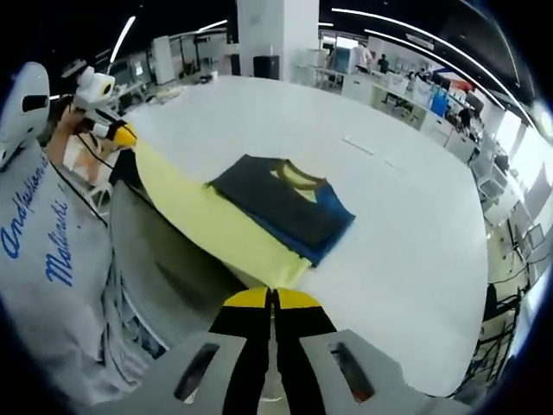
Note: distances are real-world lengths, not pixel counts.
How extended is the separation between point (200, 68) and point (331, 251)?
6.739 metres

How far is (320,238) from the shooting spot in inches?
13.79

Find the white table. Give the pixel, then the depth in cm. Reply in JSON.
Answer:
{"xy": [406, 259], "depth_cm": 31.4}

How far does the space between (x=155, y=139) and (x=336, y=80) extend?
4099 mm

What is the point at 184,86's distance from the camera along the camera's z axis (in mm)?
1275

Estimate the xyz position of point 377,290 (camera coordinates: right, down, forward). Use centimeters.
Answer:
(19.6, 15.3, 28.1)

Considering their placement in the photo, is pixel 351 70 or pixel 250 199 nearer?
pixel 250 199

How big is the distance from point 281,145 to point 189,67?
659.2cm

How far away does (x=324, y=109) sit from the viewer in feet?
2.627

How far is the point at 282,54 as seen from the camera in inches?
80.91

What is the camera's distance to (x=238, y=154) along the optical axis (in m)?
0.538

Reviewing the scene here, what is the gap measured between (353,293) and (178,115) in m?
1.071

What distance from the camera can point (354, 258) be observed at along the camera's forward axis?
1.069 feet

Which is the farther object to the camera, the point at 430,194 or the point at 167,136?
the point at 167,136

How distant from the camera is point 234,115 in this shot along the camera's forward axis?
738mm

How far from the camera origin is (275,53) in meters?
2.069

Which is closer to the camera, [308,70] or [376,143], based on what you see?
[376,143]

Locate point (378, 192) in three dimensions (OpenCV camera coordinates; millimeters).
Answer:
(288, -45, 441)
